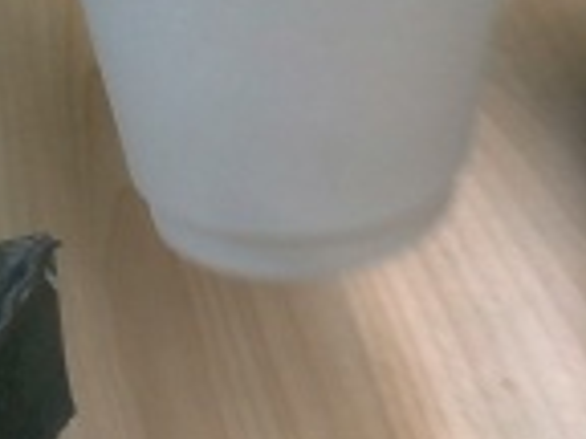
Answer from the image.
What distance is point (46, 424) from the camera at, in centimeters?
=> Point (46, 424) sits about 8.6 centimeters away.
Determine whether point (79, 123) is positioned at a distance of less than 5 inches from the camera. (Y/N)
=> N
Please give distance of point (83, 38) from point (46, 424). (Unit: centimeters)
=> 26.0 centimeters or so.
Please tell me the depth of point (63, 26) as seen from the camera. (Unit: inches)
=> The depth is 13.1 inches.
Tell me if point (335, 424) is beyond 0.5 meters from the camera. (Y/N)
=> N
